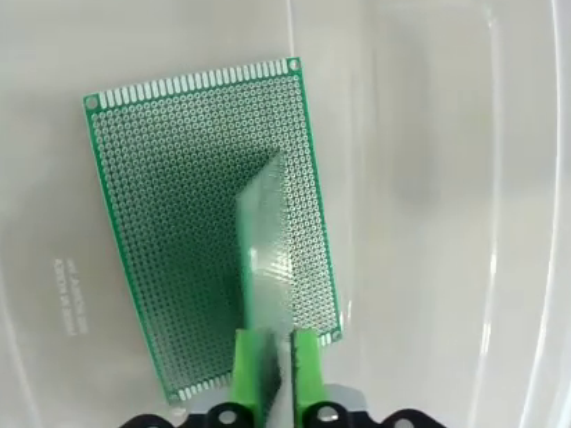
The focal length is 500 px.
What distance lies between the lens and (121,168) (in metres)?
0.161

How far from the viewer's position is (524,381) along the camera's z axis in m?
0.294

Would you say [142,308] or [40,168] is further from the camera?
[142,308]

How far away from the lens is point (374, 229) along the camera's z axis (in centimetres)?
21.2

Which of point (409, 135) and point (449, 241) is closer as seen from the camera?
point (409, 135)

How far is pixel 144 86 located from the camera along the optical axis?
159mm

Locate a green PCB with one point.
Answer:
[264,234]

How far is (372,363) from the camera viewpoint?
0.228 metres

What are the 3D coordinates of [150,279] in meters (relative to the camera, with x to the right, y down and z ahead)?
(-0.048, 0.023, 0.172)

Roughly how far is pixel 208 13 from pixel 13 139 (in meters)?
0.080

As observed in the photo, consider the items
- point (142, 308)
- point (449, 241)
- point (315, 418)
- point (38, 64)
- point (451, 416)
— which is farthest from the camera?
point (451, 416)

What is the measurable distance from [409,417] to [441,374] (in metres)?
0.165

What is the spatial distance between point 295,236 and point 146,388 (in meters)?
0.084

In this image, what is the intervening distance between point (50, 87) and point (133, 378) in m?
0.112

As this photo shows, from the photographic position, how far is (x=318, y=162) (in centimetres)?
19.3

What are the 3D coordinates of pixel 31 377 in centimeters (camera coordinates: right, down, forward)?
(-9.5, 6.1, 16.3)

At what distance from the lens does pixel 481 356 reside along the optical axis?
0.265m

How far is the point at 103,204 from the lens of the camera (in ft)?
0.536
